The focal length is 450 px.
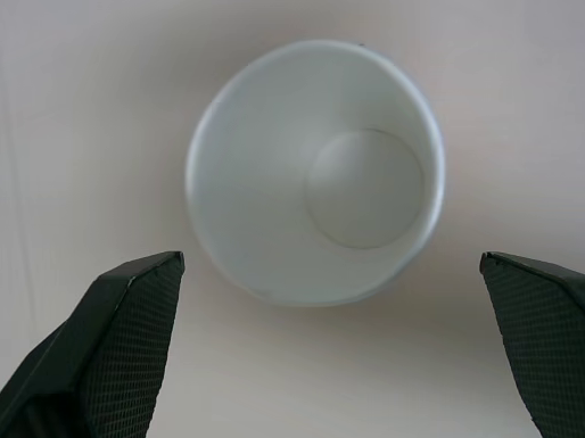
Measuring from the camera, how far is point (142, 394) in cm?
7.6

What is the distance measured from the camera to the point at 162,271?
0.09 m

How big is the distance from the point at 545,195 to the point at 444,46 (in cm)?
7.5

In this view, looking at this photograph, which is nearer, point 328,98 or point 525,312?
point 525,312

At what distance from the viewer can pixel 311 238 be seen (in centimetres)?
19.7

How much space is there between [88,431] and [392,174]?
15.8 centimetres

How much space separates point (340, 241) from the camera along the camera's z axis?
0.664 ft

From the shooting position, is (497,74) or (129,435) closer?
(129,435)

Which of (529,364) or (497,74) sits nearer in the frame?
(529,364)

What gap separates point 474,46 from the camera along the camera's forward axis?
19.0 centimetres

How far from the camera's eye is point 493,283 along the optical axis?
101 millimetres

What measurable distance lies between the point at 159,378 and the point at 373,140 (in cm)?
14.0

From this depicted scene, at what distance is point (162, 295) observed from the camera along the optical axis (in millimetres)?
89

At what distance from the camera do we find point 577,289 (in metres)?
0.07

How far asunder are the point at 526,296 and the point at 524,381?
1.7cm

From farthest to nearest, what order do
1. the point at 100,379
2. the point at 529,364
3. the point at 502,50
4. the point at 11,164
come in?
the point at 11,164 > the point at 502,50 > the point at 529,364 > the point at 100,379

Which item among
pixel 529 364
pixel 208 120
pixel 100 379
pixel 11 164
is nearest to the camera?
pixel 100 379

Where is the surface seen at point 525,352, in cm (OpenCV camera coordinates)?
(4.5, 2.6, 8.6)

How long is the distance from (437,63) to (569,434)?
0.16 meters

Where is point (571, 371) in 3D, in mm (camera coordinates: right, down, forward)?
(45, 25, 71)

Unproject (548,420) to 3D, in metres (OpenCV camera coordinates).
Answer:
(0.045, 0.036, 0.078)

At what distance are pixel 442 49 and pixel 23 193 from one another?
274mm

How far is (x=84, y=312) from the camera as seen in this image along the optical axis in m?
0.07
